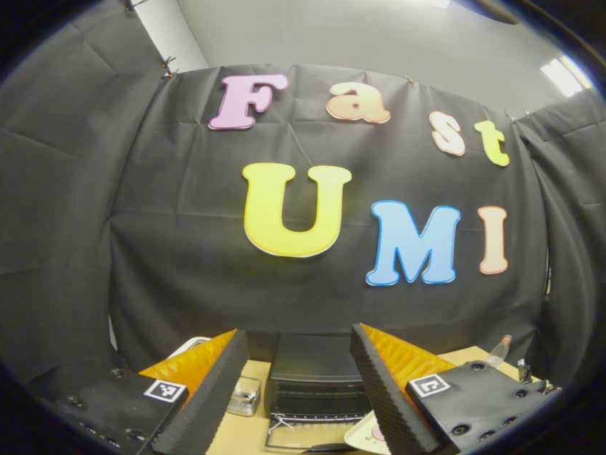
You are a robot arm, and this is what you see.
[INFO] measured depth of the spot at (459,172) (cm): 75.8
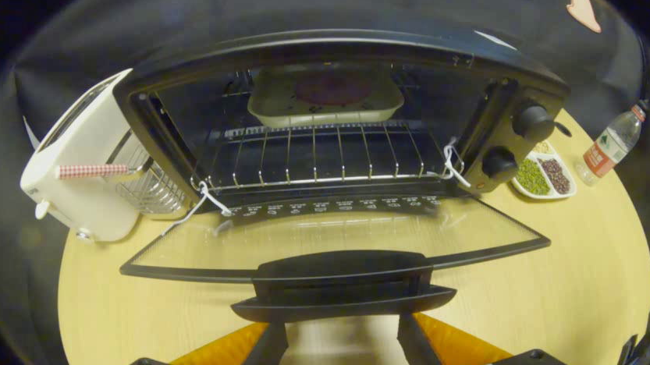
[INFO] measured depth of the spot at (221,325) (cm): 18.0
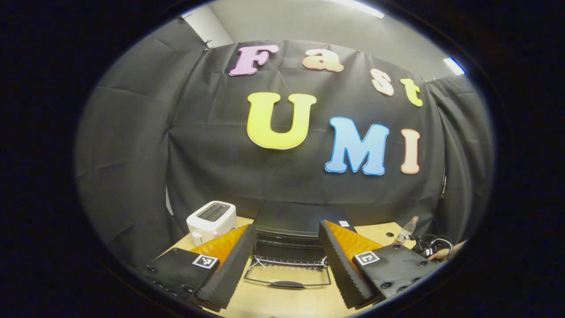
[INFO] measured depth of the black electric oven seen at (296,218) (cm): 45.1
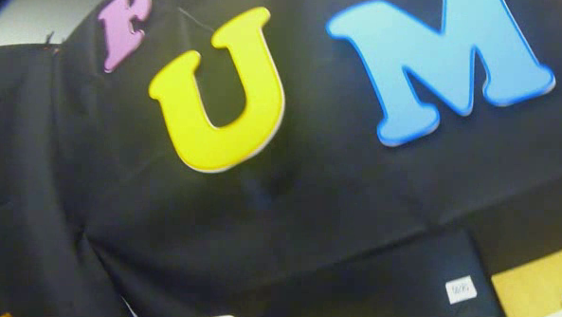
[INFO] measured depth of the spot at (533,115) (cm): 36.0
